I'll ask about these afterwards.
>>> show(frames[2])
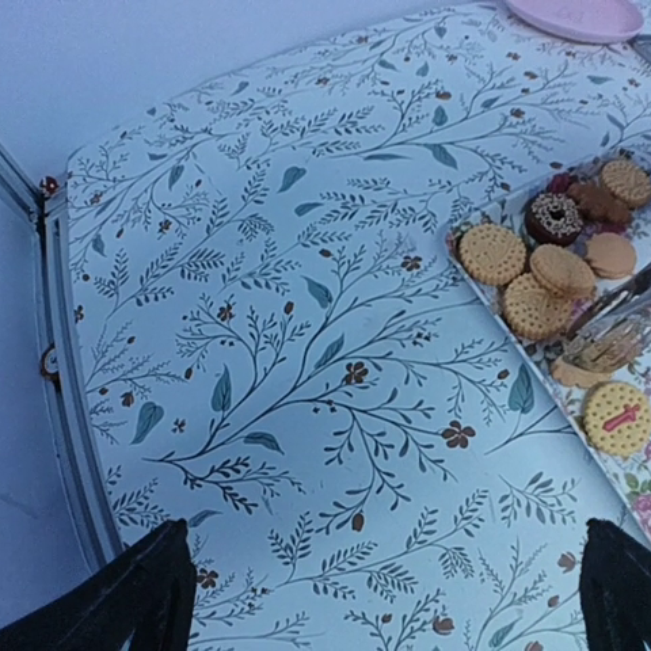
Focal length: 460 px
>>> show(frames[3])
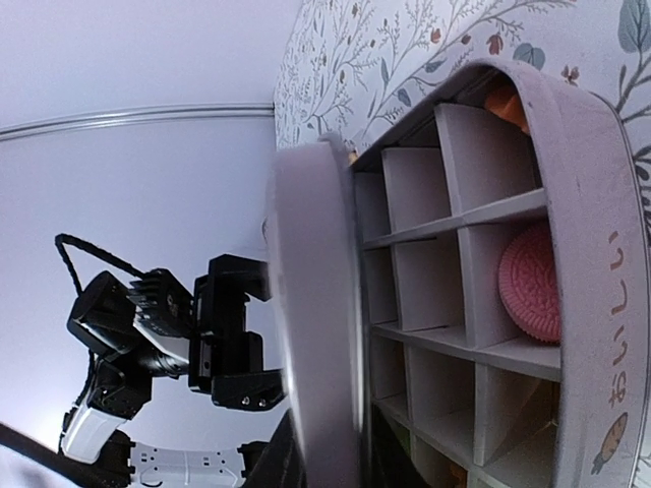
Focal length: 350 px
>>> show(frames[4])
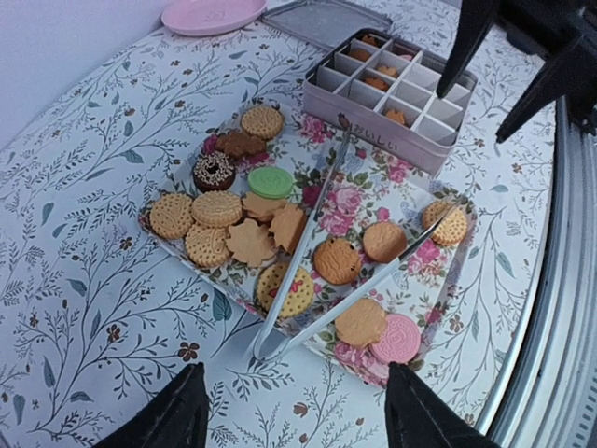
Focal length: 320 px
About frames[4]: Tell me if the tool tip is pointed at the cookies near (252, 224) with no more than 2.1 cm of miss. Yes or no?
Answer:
no
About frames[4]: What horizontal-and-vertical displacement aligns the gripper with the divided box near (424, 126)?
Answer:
right 13.9 cm, then up 4.2 cm
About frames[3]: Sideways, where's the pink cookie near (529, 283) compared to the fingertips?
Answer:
right 6.1 cm
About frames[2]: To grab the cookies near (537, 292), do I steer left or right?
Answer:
right
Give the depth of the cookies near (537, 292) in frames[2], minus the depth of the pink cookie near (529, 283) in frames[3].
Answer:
20.2 cm
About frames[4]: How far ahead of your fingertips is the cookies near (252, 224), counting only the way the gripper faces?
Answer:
18.6 cm
